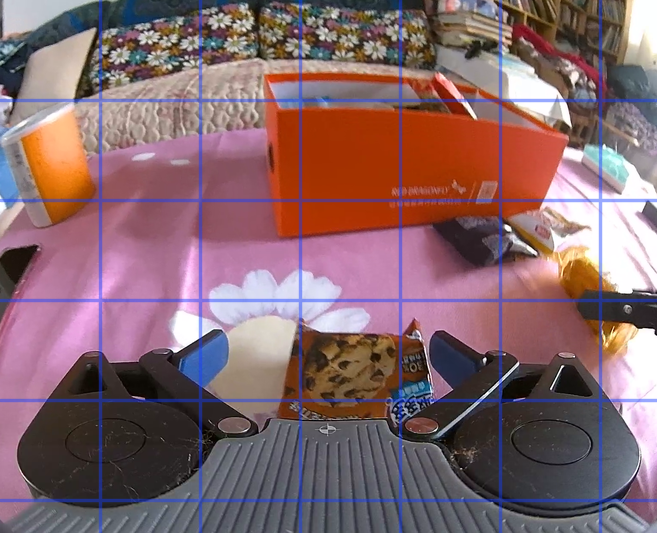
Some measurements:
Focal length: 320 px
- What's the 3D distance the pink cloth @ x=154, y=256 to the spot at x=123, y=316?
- About 6.1 centimetres.
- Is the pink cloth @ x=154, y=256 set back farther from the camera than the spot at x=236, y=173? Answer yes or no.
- No.
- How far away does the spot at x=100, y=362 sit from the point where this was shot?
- About 7.5 centimetres.
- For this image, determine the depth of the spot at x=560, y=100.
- About 85.2 centimetres.
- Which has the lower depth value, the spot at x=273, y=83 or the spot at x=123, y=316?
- The spot at x=123, y=316.
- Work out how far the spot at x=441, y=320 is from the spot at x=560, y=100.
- About 124.6 centimetres.
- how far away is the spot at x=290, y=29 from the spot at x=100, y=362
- About 133.3 centimetres.
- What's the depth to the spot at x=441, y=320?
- About 19.6 centimetres.
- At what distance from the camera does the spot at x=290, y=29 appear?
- About 99.3 centimetres.
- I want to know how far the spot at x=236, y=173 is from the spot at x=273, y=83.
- About 10.8 centimetres.
